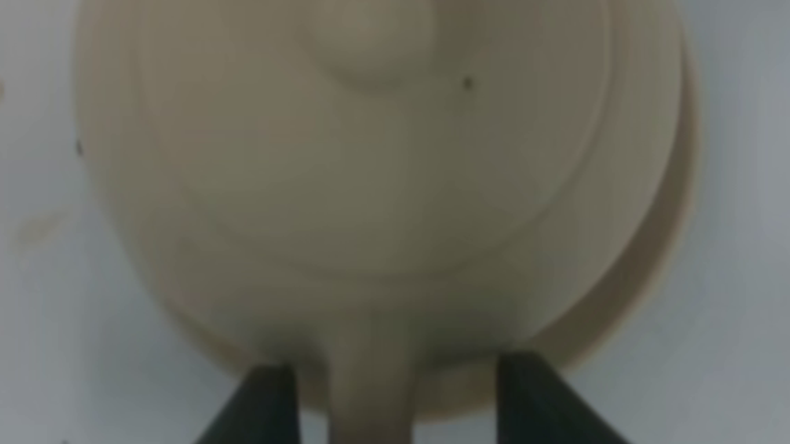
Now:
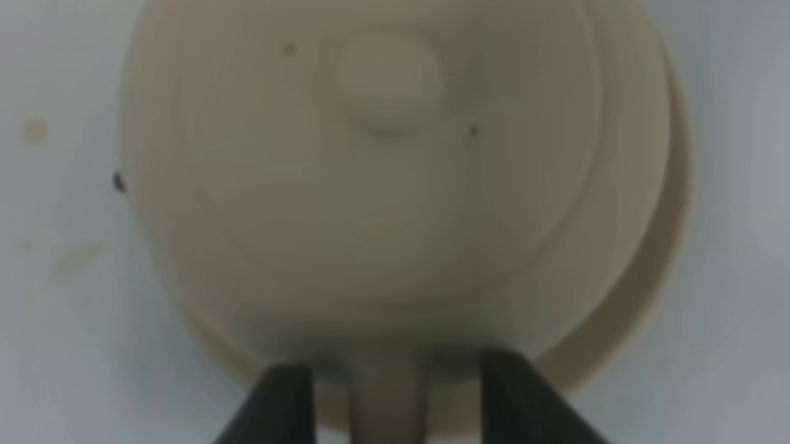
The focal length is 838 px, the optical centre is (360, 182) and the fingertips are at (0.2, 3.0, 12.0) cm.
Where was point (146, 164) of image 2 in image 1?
[104, 125]
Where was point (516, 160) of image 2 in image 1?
[514, 121]
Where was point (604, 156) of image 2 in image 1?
[609, 118]
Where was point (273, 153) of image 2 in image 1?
[246, 113]
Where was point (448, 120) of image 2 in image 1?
[440, 77]
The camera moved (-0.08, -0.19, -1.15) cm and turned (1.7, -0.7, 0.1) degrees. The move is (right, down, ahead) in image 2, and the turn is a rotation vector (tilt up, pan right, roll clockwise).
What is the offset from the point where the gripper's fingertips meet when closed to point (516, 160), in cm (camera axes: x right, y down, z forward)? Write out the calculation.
Match in image 1: (514, 121)
Lens distortion: small
Corrected for the turn = (514, 121) rotated by (-1.7, 0.7, -0.1) degrees = (524, 146)
Disparity in y = 146 - 160 = -14 px
Pixels from centre = 146 - 182 = -36 px
Depth = (focal length * move down - pixels from centre * move ahead) / disparity = (838 * (-0.19) - (-36) * (-1.15)) / (-14) = (-159.22 - 41.4) / (-14) = -200.62 / (-14) = 14.3 cm
Right of the camera = (x - centre x) * depth / focal length = (516 - 360) * 14.3 / 838 = 2.7 cm
Down from the camera = (y - centre y) * depth / focal length = (160 - 182) * 14.3 / 838 = -0.4 cm
From the fingertips = (right, down, depth) - fingertips = (2.7, -0.4, 14.3) - (0.2, 3.0, 12.0) = (2.5, -3.4, 2.3) cm
Is that point where the fingertips would close? no
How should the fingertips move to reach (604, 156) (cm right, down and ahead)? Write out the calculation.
Match in image 1: (609, 118)
Lens distortion: small
Corrected for the turn = (609, 118) rotated by (-1.7, 0.7, -0.1) degrees = (620, 142)
Disparity in x = 620 - 604 = 16 px
Pixels from centre = 620 - 360 = 260 px
Depth = (focal length * move right - pixels from centre * move ahead) / disparity = (838 * (-0.08) - 260 * (-1.15)) / 16 = (-67.04 - (-299)) / 16 = 231.96 / 16 = 14.5 cm
Right of the camera = (x - centre x) * depth / focal length = (604 - 360) * 14.5 / 838 = 4.2 cm
Down from the camera = (y - centre y) * depth / focal length = (156 - 182) * 14.5 / 838 = -0.4 cm
From the fingertips = (right, down, depth) - fingertips = (4.2, -0.4, 14.5) - (0.2, 3.0, 12.0) = (4.0, -3.4, 2.5) cm
Is that point where the fingertips would close? no
